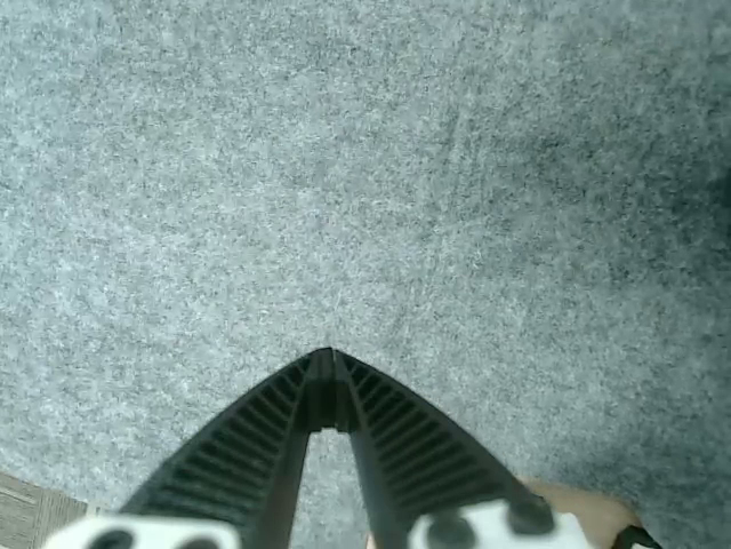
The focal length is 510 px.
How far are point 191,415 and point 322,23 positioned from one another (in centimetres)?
19.9

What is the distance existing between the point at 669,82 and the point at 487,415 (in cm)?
16.3

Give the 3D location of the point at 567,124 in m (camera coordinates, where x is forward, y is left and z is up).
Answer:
(0.221, -0.087, 0.065)

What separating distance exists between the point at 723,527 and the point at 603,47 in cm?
22.3

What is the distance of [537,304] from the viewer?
0.233 meters

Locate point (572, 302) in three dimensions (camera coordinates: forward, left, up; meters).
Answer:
(0.231, -0.094, -0.012)

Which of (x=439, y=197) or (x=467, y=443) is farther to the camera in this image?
(x=439, y=197)

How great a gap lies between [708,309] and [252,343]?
20.8cm

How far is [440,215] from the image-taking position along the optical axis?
23.3 centimetres

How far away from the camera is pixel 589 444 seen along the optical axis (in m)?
0.239

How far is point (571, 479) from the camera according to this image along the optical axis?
0.794ft

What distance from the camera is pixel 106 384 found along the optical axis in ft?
0.877

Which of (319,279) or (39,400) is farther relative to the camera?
(39,400)

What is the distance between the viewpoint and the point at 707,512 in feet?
0.775

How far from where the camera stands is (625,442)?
237mm

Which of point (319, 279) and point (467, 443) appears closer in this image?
point (467, 443)

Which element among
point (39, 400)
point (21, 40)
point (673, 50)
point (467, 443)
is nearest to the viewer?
point (467, 443)

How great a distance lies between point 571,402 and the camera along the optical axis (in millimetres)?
237

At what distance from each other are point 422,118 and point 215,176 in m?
0.100

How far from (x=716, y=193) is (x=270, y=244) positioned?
0.644 feet

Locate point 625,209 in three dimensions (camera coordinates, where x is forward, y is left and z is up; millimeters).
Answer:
(223, -113, 28)

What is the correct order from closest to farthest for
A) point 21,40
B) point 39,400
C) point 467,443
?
point 467,443, point 21,40, point 39,400

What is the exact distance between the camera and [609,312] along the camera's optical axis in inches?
9.06
